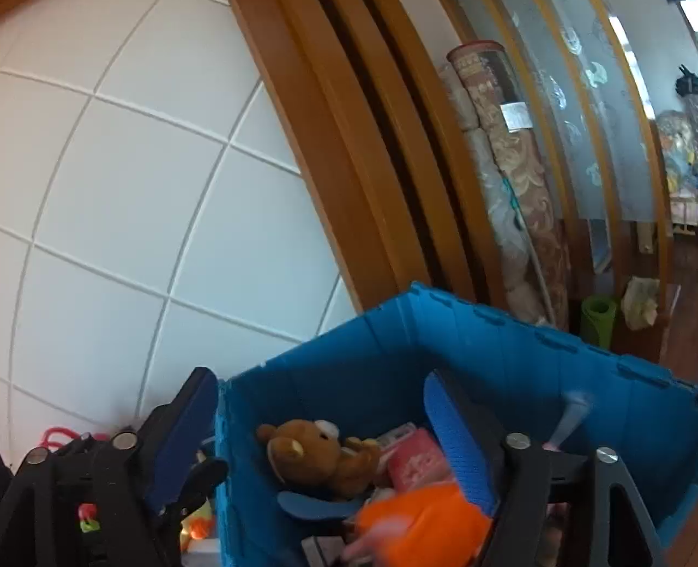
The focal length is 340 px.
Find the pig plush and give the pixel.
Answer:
[421,535]

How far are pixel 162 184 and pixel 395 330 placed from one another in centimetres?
63.5

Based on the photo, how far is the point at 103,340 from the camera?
678 mm

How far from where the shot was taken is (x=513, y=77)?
888 mm

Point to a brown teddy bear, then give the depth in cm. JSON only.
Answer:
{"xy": [318, 459], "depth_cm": 43.6}

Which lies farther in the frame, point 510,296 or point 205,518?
point 510,296

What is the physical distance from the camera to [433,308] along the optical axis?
557 millimetres

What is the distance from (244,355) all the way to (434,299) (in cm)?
53.9

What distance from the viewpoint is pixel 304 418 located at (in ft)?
1.894

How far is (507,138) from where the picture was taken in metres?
0.920

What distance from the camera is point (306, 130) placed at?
72.9cm

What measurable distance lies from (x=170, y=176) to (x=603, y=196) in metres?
1.405

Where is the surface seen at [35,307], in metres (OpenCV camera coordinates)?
(-0.798, 0.065, 0.580)

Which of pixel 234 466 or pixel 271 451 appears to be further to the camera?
pixel 271 451

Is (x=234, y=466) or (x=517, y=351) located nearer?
(x=234, y=466)

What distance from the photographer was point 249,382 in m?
0.543

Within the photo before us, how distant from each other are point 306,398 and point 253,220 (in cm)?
46.7

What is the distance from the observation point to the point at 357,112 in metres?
0.735

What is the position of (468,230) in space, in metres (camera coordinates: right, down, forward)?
(0.352, -0.152, 0.935)
